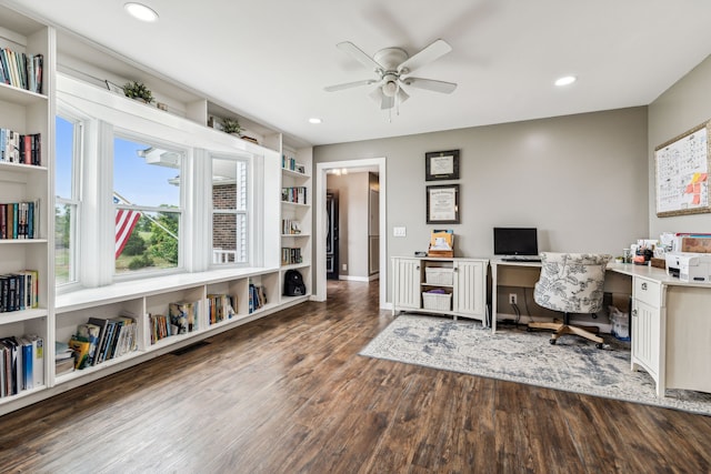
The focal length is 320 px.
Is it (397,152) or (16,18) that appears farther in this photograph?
(397,152)

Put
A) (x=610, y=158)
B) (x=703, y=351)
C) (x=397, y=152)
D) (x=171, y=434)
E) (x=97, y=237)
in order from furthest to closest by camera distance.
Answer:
(x=397, y=152), (x=610, y=158), (x=97, y=237), (x=703, y=351), (x=171, y=434)

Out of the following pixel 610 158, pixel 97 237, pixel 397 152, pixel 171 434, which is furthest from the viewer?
pixel 397 152

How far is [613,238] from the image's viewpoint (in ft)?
11.6

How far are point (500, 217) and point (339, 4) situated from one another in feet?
9.92

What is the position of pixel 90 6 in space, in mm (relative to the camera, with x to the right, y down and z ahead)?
(-1573, -1372, 1927)

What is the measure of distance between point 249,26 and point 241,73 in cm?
69

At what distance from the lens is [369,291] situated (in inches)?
234

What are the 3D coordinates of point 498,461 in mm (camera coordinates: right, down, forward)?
(672, 1056, 1527)

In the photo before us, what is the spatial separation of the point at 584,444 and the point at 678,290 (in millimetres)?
1219

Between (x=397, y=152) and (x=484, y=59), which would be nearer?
(x=484, y=59)

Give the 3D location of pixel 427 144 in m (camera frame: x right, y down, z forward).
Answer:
(0.96, -1.24, 4.36)

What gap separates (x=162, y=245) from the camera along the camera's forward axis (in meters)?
3.43

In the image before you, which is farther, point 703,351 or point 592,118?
point 592,118

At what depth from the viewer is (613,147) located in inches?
139

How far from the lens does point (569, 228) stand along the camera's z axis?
371cm

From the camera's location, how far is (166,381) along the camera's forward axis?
2.34 m

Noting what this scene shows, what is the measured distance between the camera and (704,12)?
1.94 m

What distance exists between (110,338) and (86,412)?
63cm

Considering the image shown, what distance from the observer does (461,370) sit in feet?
8.29

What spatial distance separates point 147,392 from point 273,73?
102 inches

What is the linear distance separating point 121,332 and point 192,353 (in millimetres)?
597

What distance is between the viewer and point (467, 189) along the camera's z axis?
4.16 metres
